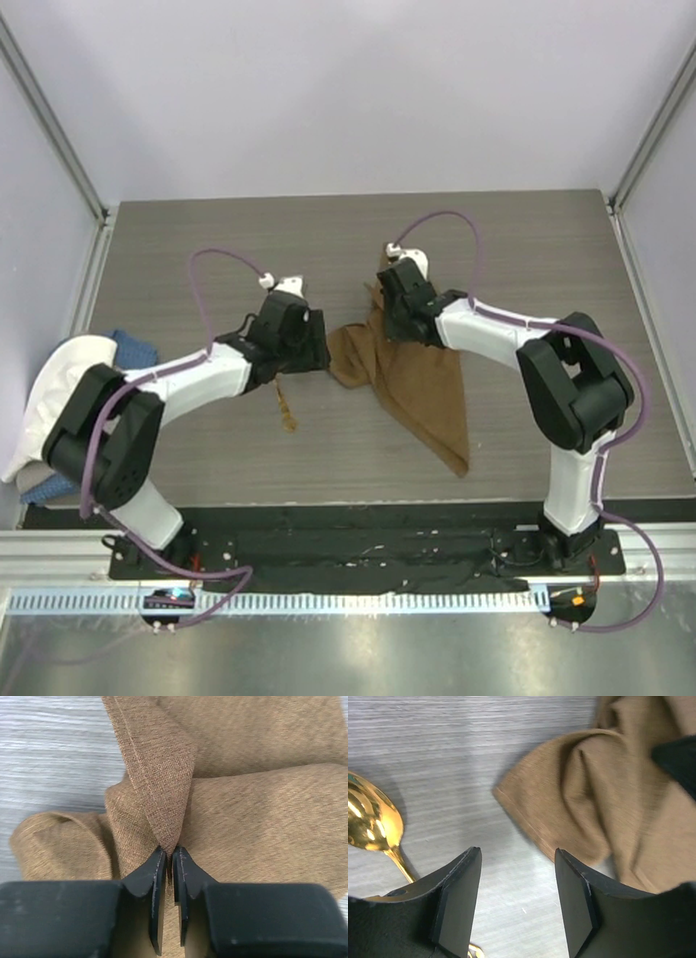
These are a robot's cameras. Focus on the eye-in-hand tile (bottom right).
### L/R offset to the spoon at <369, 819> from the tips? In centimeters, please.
Left by 9.6 cm.

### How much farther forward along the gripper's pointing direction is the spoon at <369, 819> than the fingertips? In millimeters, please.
About 12 mm.

